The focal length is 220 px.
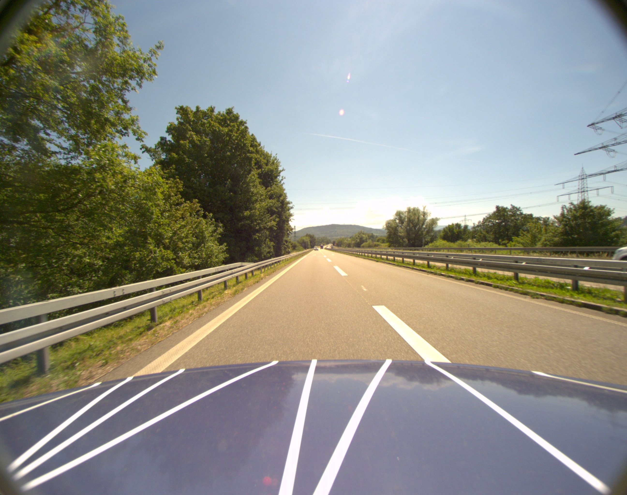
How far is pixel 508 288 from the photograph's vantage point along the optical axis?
282 inches

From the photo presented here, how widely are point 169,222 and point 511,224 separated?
71.1 metres

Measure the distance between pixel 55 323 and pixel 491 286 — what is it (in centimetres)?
1074

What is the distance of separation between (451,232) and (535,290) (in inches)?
3138

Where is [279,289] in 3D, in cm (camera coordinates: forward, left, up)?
(877, 138, -159)

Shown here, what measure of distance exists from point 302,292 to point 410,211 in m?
72.1

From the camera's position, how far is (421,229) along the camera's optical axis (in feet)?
240

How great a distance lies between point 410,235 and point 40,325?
77867mm

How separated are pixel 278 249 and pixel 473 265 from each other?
70.2ft

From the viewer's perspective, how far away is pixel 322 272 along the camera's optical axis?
14.1 meters

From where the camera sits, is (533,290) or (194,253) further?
(194,253)

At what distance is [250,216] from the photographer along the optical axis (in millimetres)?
18033

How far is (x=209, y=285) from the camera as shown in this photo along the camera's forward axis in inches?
275

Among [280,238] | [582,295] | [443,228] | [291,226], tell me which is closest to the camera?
[582,295]

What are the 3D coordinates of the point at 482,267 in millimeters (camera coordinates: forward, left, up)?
(8720, -6665, -709)

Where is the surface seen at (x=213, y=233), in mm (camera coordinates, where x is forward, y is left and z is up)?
(14460, 6665, 1061)

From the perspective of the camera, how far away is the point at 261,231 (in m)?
21.3

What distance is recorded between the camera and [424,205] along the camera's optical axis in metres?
72.8

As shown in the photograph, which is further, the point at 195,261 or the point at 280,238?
the point at 280,238

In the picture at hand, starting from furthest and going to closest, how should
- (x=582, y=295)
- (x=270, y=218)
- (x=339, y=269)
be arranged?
(x=270, y=218)
(x=339, y=269)
(x=582, y=295)

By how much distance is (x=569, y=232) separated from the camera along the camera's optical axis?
2719 centimetres

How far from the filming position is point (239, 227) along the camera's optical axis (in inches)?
687

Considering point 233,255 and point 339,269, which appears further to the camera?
point 233,255
